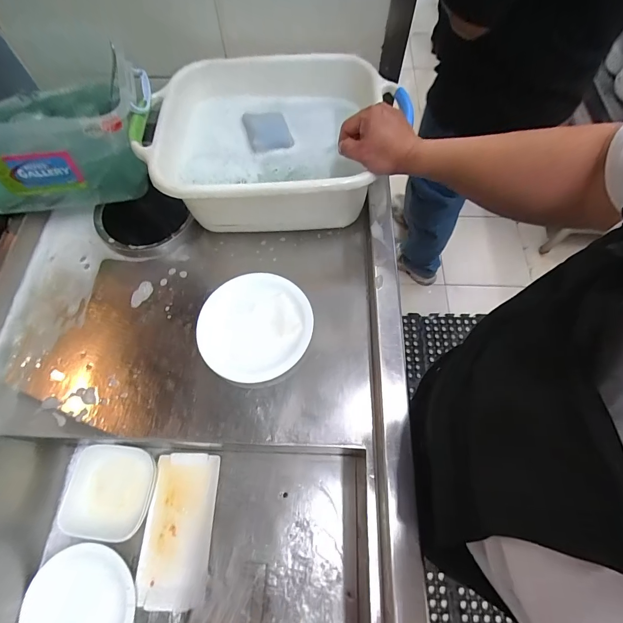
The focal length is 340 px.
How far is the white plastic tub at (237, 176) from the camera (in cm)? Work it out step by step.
Edge pixels: (154, 134), (413, 122)
Actual span ≈ 46.4 cm
Apparent span = √((413 − 154)² + (134 − 122)²) = 259 px
Depth = focal length × actual span / apparent span = 340 × 46.4 / 259 = 60.9 cm
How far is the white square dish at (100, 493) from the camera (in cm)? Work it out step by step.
Edge pixels: (120, 445), (96, 541)
Actual span ≈ 18.2 cm
Apparent span = √((120 − 96)² + (541 − 445)²) = 99 px
Depth = focal length × actual span / apparent span = 340 × 18.2 / 99 = 62.5 cm
